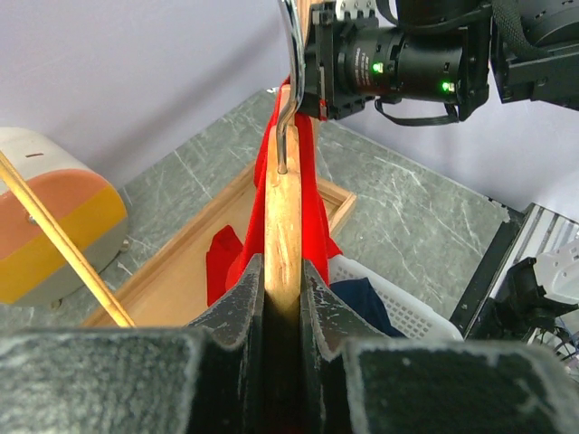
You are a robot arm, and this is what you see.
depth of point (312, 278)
11.8 cm.

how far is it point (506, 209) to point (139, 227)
78.2 cm.

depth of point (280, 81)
104.4 cm.

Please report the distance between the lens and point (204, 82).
83.4 cm.

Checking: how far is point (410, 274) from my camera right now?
66.9 cm.

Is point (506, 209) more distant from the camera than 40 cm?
Yep.

